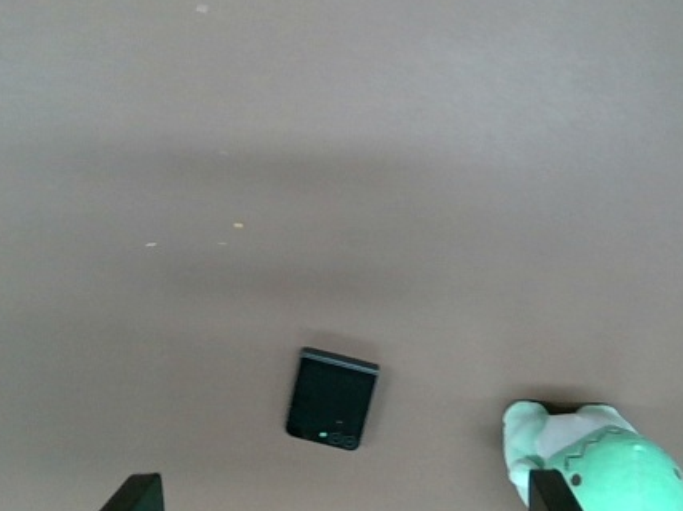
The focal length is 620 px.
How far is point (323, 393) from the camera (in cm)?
55.9
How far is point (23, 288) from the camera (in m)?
0.56
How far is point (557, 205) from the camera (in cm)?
52.5
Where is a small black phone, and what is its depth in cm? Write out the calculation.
Location: (331, 395)
Endpoints: (295, 390), (368, 408)
Span in the image = sqrt((368 - 295)^2 + (408 - 390)^2) = 75 px
True span: about 6.8 cm
Distance = focal length * true span / span in the image = 620 * 6.8 / 75 = 56.2 cm
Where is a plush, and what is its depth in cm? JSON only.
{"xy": [631, 487], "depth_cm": 39.6}
